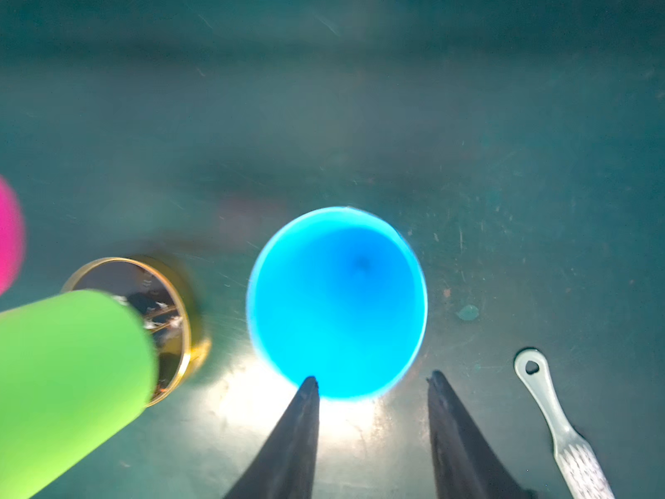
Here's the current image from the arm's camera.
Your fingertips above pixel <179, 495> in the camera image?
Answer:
yes
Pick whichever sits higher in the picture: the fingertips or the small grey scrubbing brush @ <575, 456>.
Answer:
the fingertips
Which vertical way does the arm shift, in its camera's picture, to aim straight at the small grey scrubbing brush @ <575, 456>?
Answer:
down
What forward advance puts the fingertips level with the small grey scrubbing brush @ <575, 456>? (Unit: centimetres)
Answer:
8.4
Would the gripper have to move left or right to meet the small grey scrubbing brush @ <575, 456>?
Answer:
right
